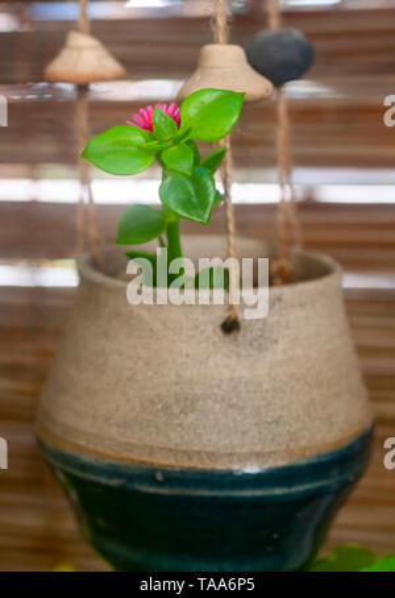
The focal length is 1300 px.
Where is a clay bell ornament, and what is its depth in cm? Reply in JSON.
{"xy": [227, 73], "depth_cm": 45.5}
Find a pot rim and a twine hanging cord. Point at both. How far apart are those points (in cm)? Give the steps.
Pot rim: at (274, 290), depth ~ 44.6 cm
Twine hanging cord: at (86, 185), depth ~ 51.7 cm
Offset across the image ~ 8.2 cm
Depth offset = 51.7 - 44.6 = 7.1 cm
Distance = sqrt(offset across the image**2 + depth offset**2) = sqrt(8.2**2 + 7.1**2) = 10.8 cm
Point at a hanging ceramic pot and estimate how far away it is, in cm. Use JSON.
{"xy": [207, 422], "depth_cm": 44.0}
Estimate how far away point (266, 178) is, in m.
0.62
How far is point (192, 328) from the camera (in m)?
0.44
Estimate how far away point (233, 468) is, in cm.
43.9
